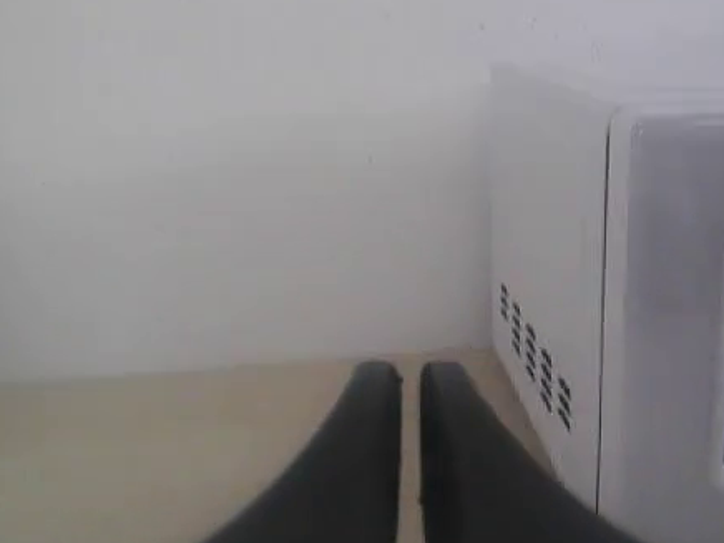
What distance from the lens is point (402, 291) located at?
2.103 ft

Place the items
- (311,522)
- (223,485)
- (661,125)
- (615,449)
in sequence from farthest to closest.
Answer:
(223,485) > (615,449) > (661,125) > (311,522)

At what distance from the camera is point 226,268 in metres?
0.631

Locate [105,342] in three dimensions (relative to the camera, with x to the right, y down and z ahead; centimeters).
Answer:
(-19.7, 5.4, 65.0)

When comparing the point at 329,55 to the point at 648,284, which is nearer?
the point at 648,284

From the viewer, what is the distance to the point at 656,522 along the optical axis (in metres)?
0.383

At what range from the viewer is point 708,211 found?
331mm

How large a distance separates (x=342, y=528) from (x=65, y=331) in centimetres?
61.5

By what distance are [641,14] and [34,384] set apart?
53.2cm

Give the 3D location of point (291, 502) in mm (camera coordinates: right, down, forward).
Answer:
(-7, 22, 79)

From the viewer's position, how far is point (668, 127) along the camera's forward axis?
32.2cm

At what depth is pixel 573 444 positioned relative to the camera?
1.440 ft

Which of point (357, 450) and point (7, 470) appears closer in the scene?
point (357, 450)

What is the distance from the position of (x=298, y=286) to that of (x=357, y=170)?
103mm

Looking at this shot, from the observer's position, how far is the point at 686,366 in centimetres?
35.7

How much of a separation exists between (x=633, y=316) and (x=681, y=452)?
0.076m

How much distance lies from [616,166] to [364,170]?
288mm

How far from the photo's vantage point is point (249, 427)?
1.877 feet

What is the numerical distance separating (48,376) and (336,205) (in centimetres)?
26.1

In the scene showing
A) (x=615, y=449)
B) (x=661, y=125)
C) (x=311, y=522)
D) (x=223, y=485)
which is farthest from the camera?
(x=223, y=485)

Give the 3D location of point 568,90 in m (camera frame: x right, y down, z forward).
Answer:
(0.104, -0.091, 0.404)

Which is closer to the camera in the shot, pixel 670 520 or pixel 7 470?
pixel 670 520

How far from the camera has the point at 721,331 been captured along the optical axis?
0.353 meters
